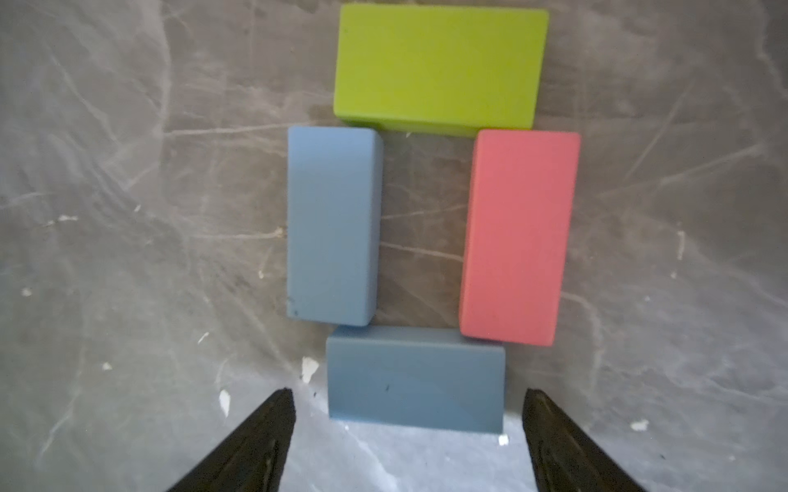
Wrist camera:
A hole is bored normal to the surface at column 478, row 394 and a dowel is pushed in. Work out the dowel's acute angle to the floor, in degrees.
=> 88°
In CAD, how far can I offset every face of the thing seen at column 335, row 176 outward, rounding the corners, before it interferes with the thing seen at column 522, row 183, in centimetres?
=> 2.7 centimetres
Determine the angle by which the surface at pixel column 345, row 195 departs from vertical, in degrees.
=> 90°
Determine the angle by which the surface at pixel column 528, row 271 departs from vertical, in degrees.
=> 89°
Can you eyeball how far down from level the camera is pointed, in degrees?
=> 79°
